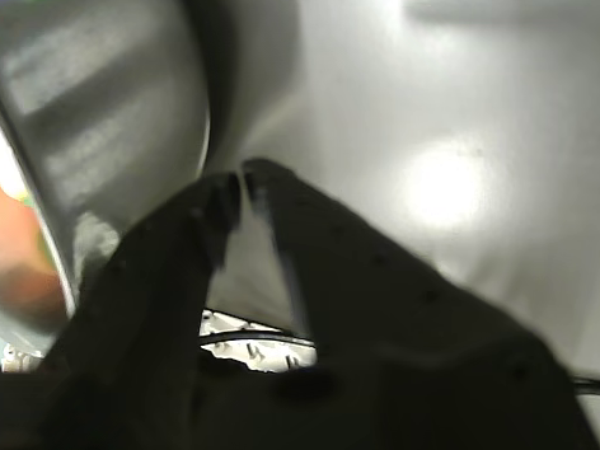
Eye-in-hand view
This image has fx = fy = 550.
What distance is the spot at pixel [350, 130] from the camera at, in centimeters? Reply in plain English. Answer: The camera sees the spot at pixel [350, 130] at a depth of 19.5 centimeters.
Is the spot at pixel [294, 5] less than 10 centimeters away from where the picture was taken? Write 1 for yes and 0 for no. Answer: 0
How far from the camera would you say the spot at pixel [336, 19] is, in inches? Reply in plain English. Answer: Relative to the camera, the spot at pixel [336, 19] sits at a depth of 6.7 inches.
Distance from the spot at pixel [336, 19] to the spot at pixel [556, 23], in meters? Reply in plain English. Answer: The segment joining the spot at pixel [556, 23] and the spot at pixel [336, 19] has a length of 0.072 meters.
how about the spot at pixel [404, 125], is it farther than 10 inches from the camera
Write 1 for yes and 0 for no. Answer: 0
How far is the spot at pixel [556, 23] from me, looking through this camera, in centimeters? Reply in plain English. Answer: Measured from the camera, the spot at pixel [556, 23] is 13.3 centimeters away.
